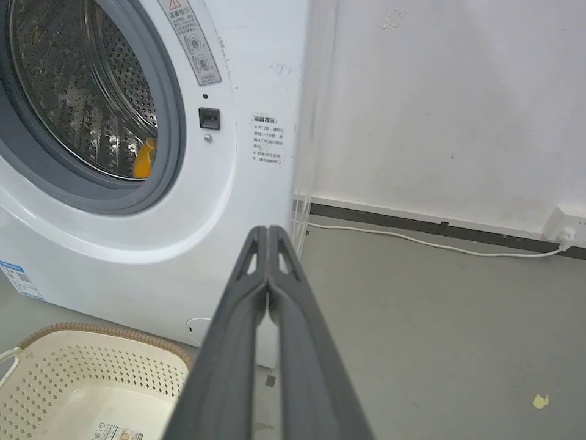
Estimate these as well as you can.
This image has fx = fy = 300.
- Which is further into the scene, the socket near (571, 223) or the spot at (59, 258)?
- The socket near (571, 223).
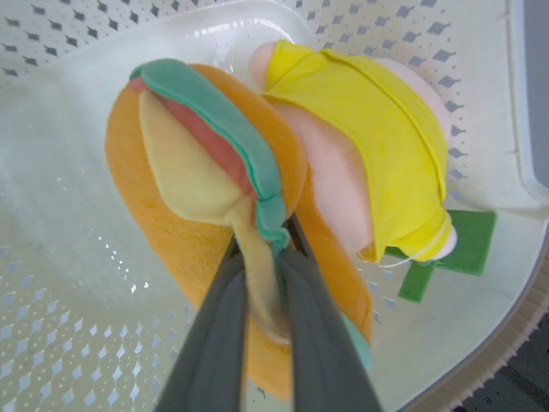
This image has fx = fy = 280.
- Which is further into the scene, the spot at (78, 324) or the basket wall near (483, 86)?
- The spot at (78, 324).
